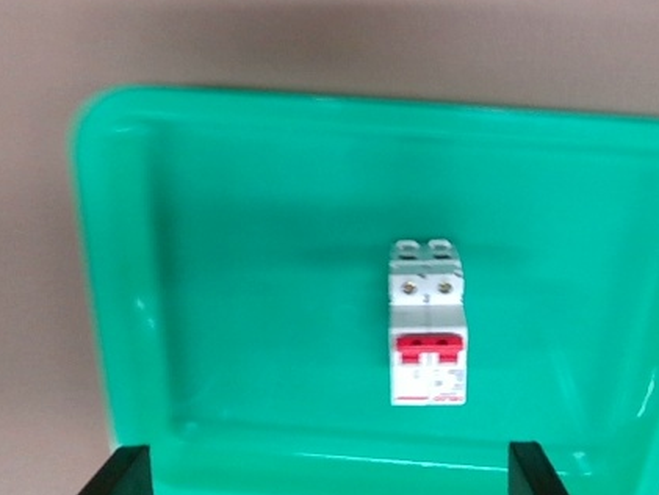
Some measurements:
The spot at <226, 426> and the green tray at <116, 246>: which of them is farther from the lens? spot at <226, 426>
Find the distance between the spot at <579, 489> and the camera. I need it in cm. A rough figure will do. 38
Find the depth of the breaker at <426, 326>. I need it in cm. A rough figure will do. 28
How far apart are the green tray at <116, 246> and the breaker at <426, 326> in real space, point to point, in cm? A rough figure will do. 17
